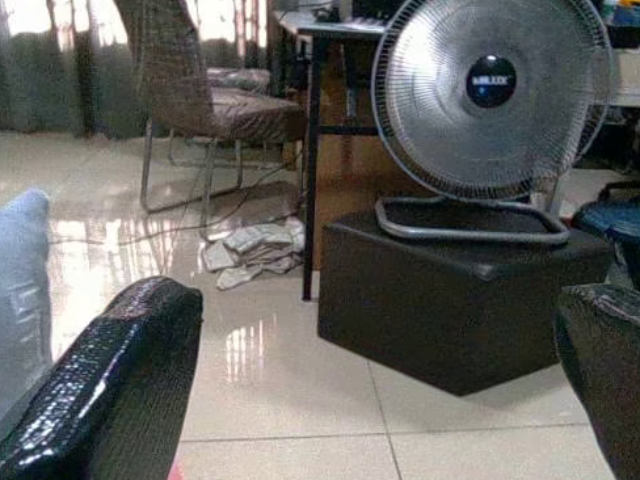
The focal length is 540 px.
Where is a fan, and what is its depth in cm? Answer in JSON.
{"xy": [491, 87], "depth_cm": 95.4}
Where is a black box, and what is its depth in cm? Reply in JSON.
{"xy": [458, 298], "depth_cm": 99.1}
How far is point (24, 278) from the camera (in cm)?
30.8
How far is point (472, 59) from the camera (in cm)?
98.8
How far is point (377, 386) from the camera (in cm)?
110.5
